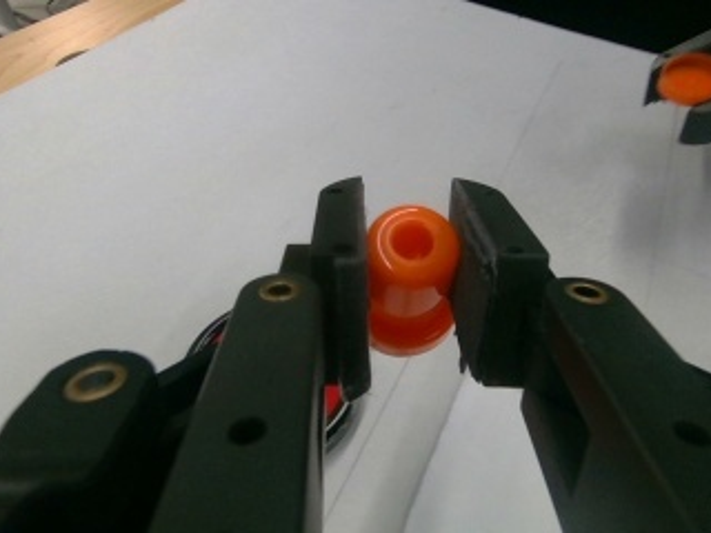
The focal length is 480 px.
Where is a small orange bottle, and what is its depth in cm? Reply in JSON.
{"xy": [409, 236], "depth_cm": 10.0}
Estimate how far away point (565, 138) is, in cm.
32.0
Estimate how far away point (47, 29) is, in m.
0.386
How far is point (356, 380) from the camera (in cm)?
8.4
